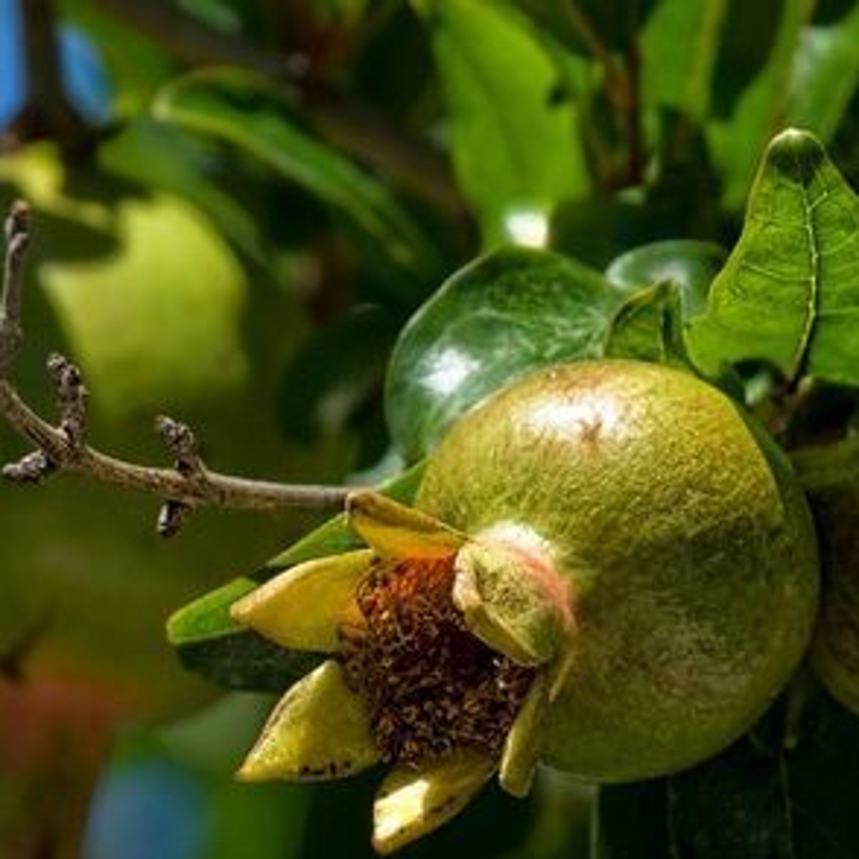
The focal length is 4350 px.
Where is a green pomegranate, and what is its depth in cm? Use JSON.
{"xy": [550, 600], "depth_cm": 50.8}
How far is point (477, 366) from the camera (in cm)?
57.0
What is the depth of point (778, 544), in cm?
52.7
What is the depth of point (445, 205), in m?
0.70
